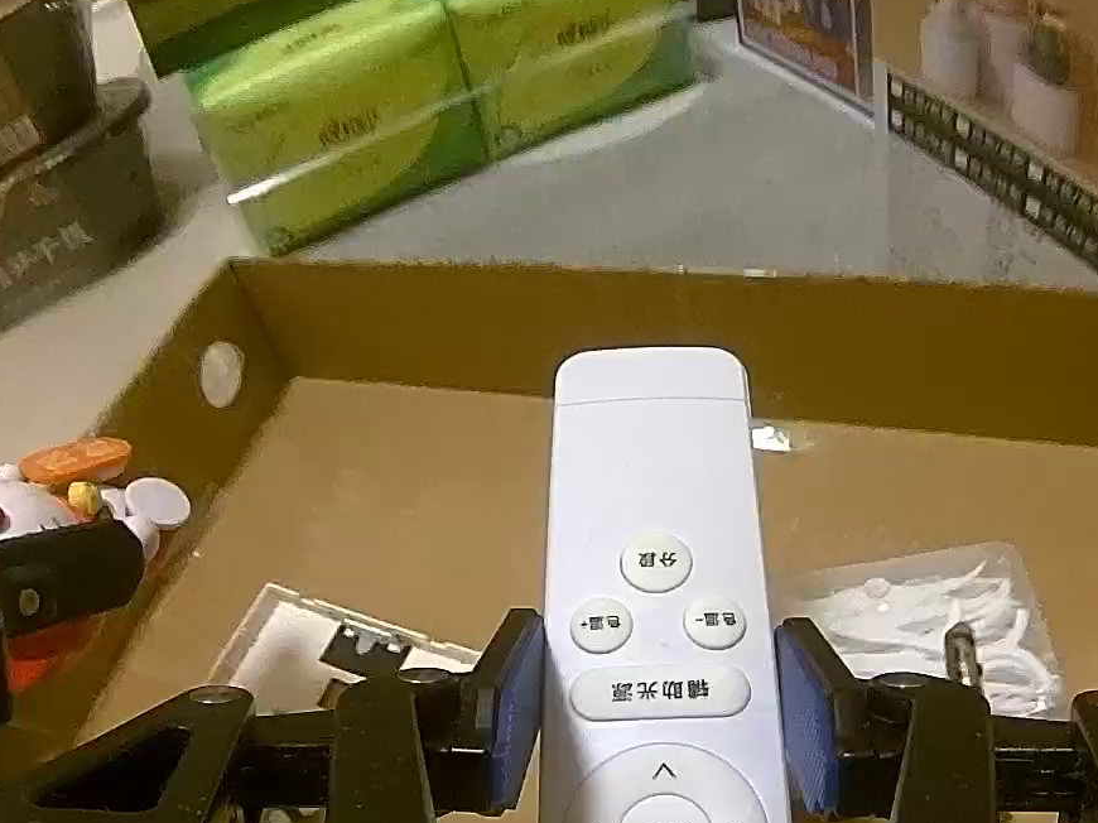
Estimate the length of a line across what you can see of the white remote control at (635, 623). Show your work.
True span ≈ 3.3 cm
Edges: (544, 626), (771, 620)
Span in pixels = √((771 - 544)² + (626 - 620)²) = 227 px
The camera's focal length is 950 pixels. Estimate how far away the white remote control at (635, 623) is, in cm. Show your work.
Depth = focal length × true span / span in pixels = 950 × 3.3 / 227 = 13.8 cm
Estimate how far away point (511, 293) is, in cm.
30.5
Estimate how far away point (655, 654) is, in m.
0.133
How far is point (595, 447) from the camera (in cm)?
15.8
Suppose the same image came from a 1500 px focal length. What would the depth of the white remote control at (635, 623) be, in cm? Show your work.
Depth = focal length × true span / span in pixels = 1500 × 3.3 / 227 = 21.8 cm
